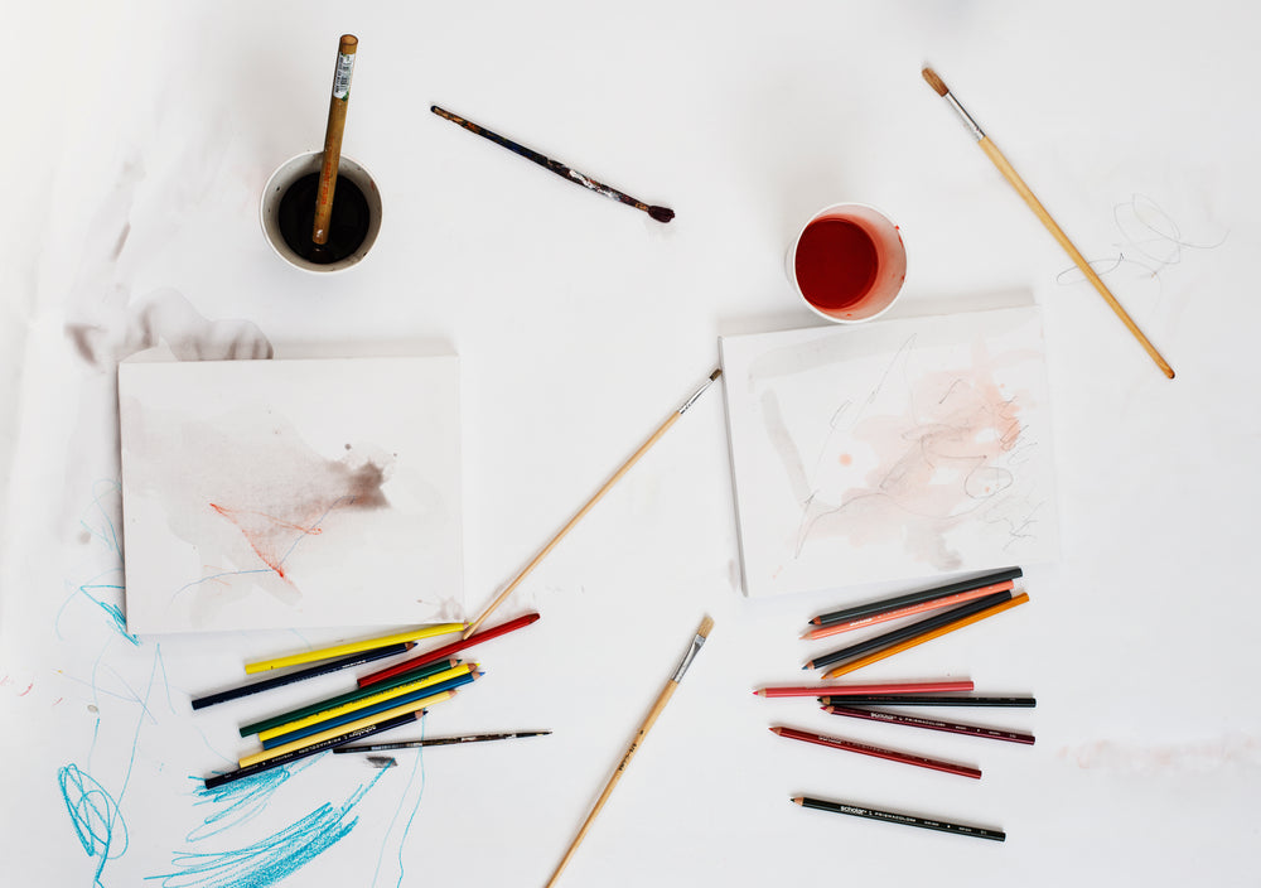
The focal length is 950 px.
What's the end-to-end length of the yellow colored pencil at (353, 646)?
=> about 176 mm
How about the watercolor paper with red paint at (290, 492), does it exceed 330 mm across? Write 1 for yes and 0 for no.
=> 0
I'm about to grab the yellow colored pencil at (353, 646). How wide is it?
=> about 8 mm
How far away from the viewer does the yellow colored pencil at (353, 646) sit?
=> about 746 mm
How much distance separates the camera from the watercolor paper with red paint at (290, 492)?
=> about 723 mm
